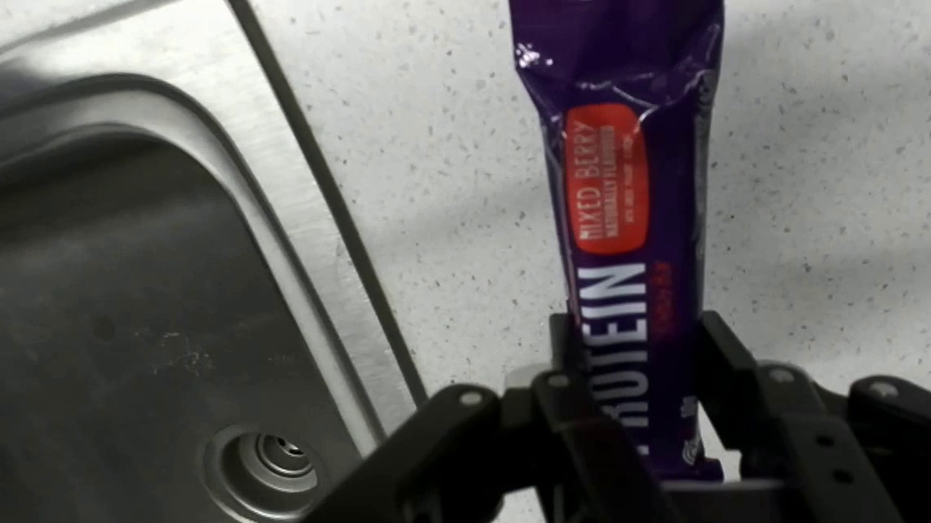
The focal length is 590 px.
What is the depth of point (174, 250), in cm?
42.1
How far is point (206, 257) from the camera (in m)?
0.42
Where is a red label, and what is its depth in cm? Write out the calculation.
Position in the image: (606, 164)
Opposite edges: (602, 103), (610, 254)
Span in pixels = √((610 − 602)² + (254 − 103)²) = 151 px
True span ≈ 3.4 cm
Distance from the camera = focal length × true span ÷ span in pixels = 590 × 3.4 ÷ 151 = 13.3 cm
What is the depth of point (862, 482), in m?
0.09
